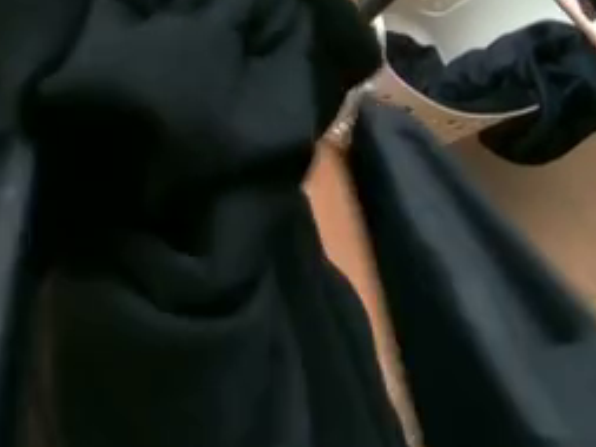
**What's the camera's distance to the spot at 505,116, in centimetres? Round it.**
112 centimetres

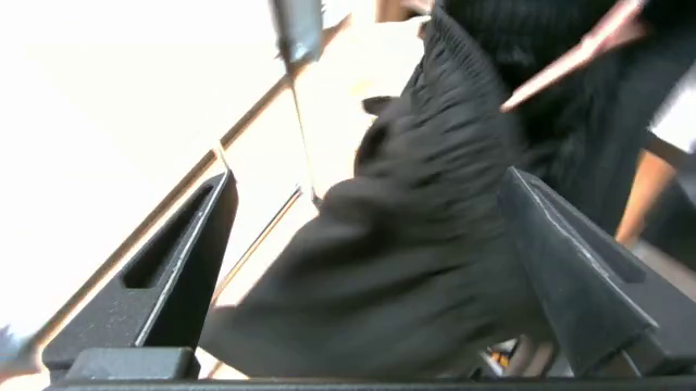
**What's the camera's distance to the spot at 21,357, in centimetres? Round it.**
118 centimetres

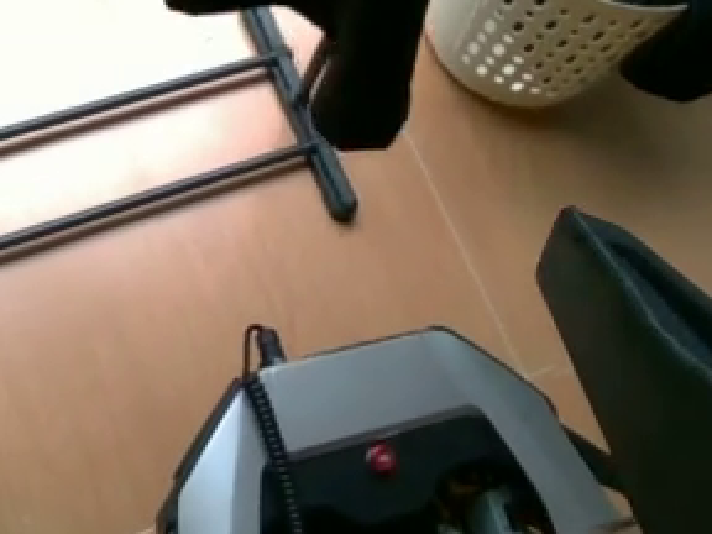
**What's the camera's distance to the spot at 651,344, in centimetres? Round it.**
20 centimetres

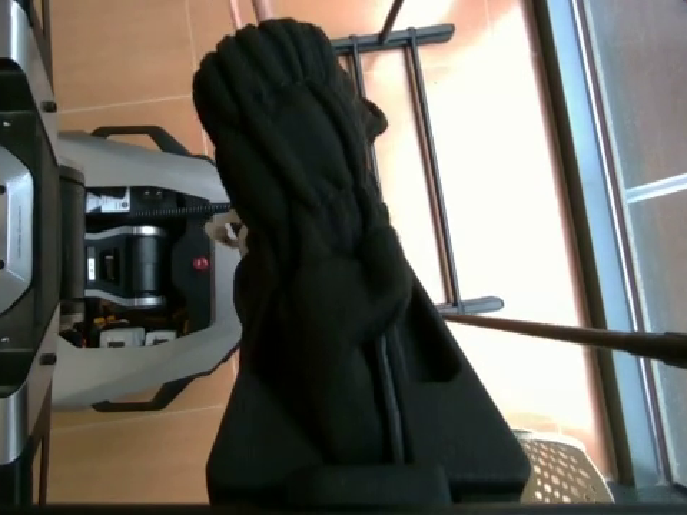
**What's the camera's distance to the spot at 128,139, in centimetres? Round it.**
102 centimetres

